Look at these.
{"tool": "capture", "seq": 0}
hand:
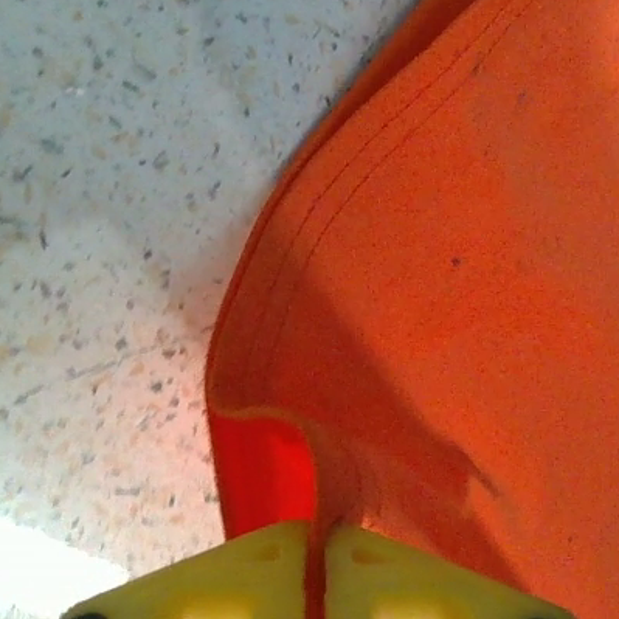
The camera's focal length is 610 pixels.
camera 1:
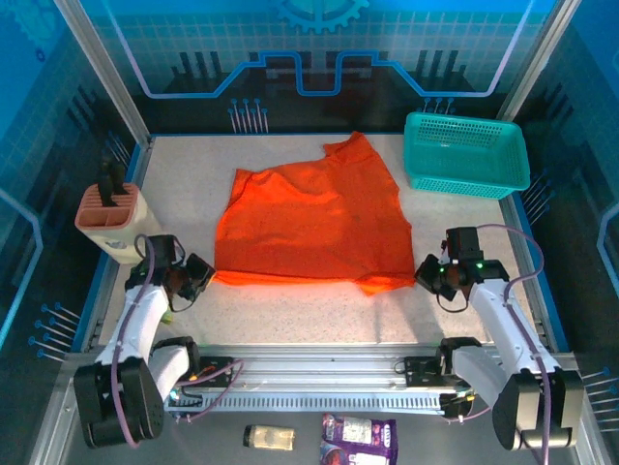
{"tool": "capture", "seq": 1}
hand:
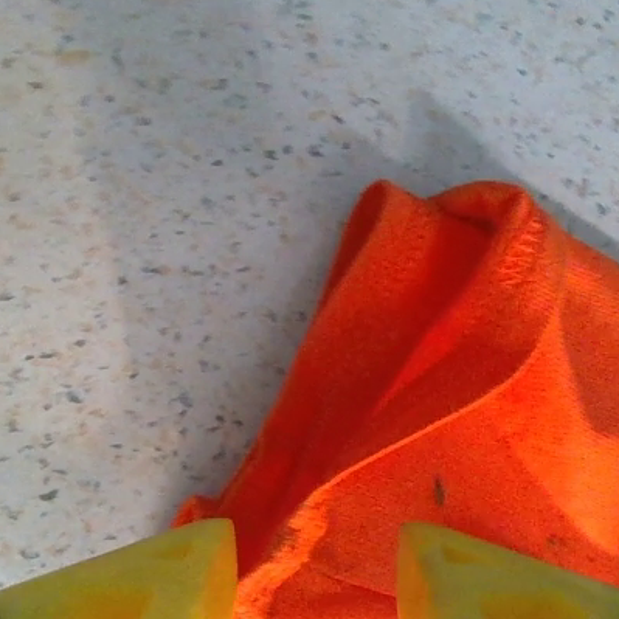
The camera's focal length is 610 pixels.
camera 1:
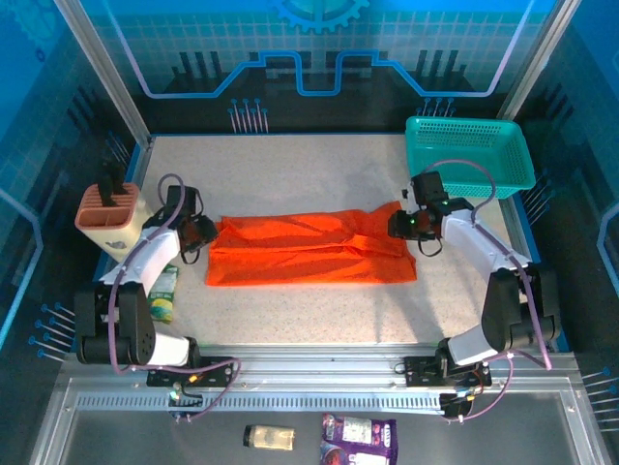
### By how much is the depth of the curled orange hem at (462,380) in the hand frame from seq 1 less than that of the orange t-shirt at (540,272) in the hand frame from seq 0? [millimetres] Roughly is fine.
69 mm.

